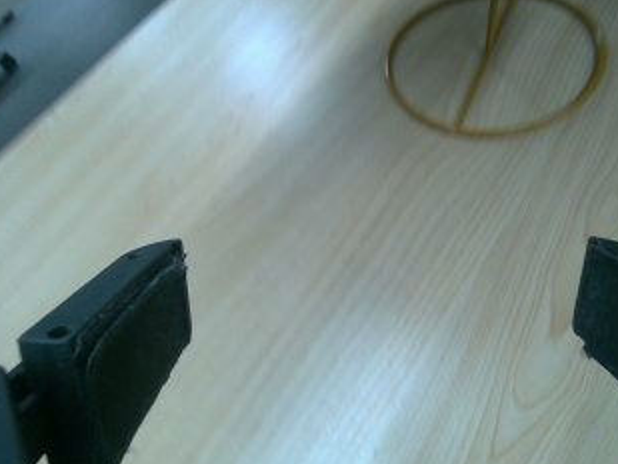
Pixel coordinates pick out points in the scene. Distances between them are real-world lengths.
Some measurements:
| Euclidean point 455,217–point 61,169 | 33.5 centimeters |
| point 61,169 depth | 38.9 centimeters |
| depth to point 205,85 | 39.2 centimeters |
